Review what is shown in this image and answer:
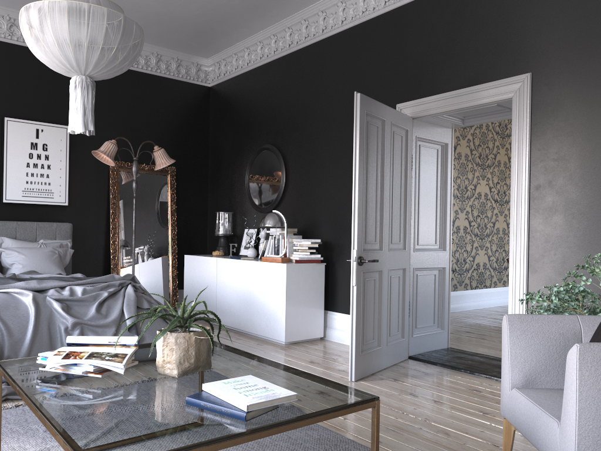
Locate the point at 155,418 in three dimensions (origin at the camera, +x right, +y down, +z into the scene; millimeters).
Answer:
(-486, 613, 1742)

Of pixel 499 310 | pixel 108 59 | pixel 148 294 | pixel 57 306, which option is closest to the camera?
pixel 108 59

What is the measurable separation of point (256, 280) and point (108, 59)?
3179 mm

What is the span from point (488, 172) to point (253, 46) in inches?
181

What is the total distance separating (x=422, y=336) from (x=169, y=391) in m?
3.72

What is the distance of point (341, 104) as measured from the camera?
19.4 ft

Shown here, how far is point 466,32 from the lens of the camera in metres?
4.65

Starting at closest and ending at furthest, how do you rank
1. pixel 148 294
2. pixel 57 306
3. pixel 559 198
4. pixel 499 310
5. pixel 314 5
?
pixel 559 198 < pixel 57 306 < pixel 148 294 < pixel 314 5 < pixel 499 310

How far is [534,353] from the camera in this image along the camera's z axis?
263cm

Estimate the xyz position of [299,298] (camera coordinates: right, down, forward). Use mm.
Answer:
(-10, 680, 5698)

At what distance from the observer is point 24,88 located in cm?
660

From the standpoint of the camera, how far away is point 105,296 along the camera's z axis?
15.0ft

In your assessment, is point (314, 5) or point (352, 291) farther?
point (314, 5)

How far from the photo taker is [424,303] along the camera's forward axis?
17.6 feet

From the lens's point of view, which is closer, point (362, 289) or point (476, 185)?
point (362, 289)

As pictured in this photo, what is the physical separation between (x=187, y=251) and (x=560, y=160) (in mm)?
5579

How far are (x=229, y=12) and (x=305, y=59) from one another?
1094 mm

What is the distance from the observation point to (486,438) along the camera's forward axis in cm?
310

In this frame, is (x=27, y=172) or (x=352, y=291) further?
(x=27, y=172)

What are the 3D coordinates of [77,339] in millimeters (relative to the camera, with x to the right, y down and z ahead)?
(-1018, 471, 2378)

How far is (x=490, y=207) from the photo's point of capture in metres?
9.15

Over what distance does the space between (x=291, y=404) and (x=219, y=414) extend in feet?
0.90

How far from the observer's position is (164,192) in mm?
7735
